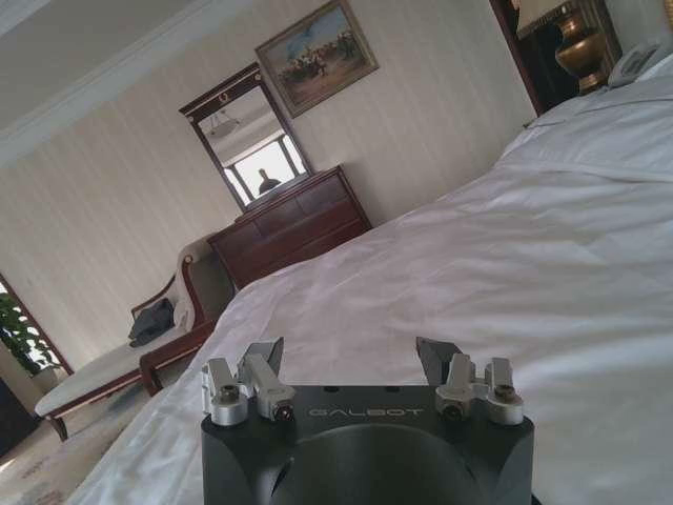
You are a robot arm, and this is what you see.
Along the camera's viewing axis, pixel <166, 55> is 128.8 inches out.
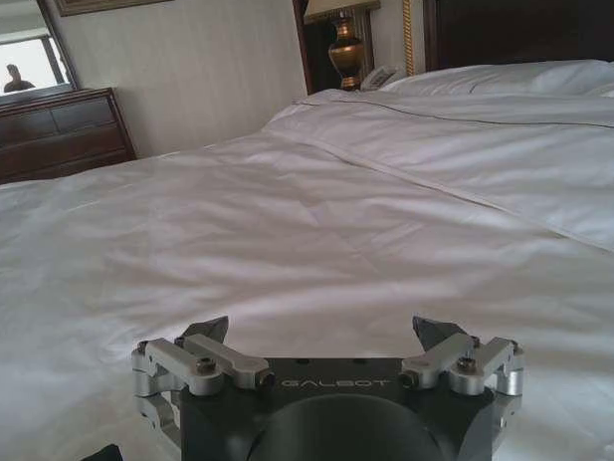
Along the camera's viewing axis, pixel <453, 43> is 68.7 inches out.
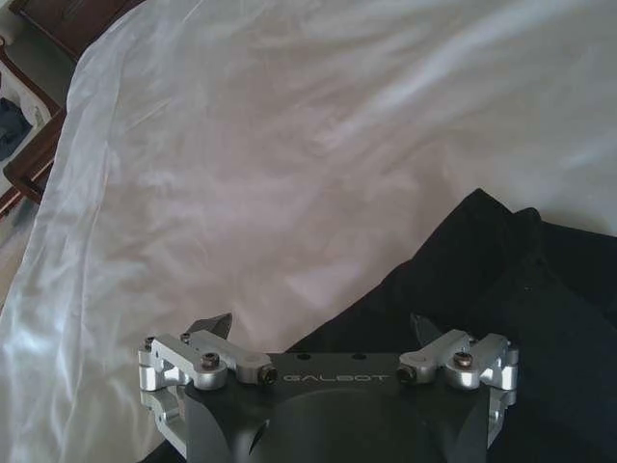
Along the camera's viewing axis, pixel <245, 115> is 17.6 inches out.
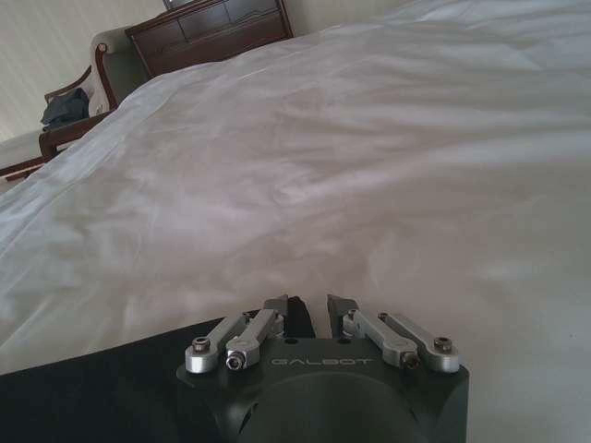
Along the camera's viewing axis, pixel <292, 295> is 9.7 inches out.
